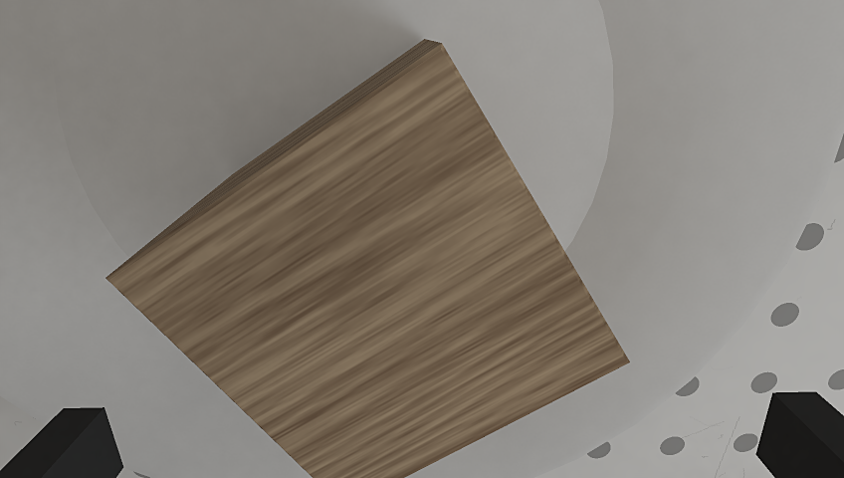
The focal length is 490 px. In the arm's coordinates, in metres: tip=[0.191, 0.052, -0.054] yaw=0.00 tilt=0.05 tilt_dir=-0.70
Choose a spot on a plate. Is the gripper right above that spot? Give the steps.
Plate: at (574, 92)
Going straight down, the gripper lands at: (434, 410)
Gap right in the image ~ 0.039 m
Gap up in the image ~ 0.045 m
Image right, in the arm's axes = (cos(yaw), sin(yaw)) = (cos(0.00), sin(0.00)) = (1.000, 0.000)
Image up, in the arm's axes = (-sin(yaw), cos(yaw)) = (0.000, 1.000)
Move = gap right * image right + gap up * image up = 0.039 * (1.000, 0.000) + 0.045 * (0.000, 1.000) = (0.039, 0.045) m
Goal = tip + move = (0.191, 0.052) + (0.039, 0.045) = (0.230, 0.097) m
Length of the move = sqrt(0.039**2 + 0.045**2) = 0.060 m
Lined up (within 0.02 m)? 0.060 >= 0.02, so no
